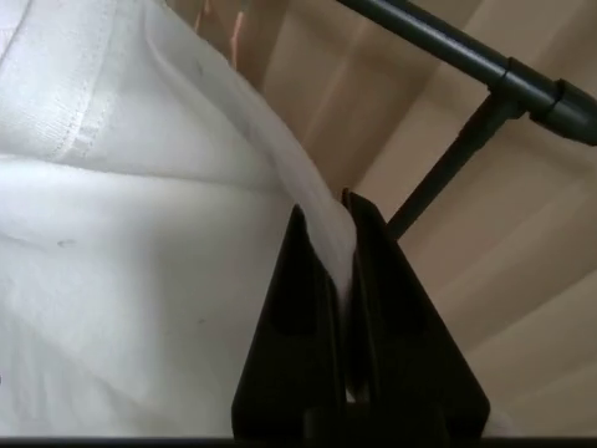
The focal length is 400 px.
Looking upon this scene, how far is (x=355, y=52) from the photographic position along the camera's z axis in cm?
48.9

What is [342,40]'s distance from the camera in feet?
1.588

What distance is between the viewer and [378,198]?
60.6 cm

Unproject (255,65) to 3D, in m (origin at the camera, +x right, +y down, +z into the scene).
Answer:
(-0.058, -0.215, 0.542)

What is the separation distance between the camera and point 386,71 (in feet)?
1.598

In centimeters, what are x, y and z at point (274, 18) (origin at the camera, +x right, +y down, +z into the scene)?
(-2.9, -24.9, 48.1)

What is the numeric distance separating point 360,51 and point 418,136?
129 mm

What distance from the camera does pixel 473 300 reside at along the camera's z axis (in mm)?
680

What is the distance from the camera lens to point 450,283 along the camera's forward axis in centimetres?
67.6

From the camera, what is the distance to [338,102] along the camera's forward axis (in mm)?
541

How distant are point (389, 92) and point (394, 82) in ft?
0.048

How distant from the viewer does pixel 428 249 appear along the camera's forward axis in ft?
2.161

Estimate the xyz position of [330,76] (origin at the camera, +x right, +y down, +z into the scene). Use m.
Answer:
(0.041, -0.193, 0.522)

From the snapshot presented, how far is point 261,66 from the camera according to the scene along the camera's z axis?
54.0cm
